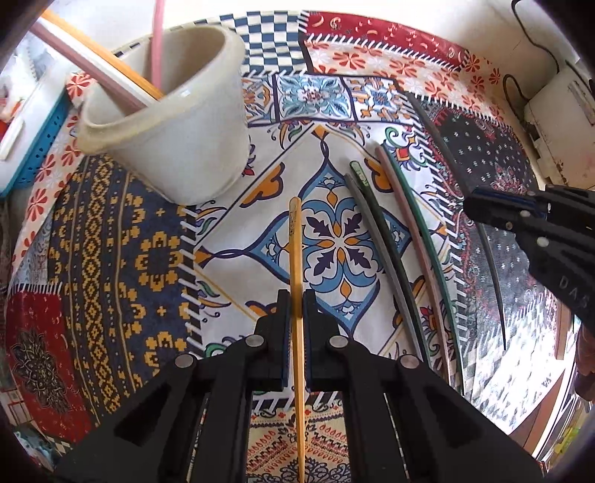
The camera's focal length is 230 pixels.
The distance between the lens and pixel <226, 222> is 150 mm.
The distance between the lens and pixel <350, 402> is 50 mm.
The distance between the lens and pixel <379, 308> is 146 mm.
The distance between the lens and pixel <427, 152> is 179 mm.
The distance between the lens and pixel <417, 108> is 192 mm.
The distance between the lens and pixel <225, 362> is 64 mm.
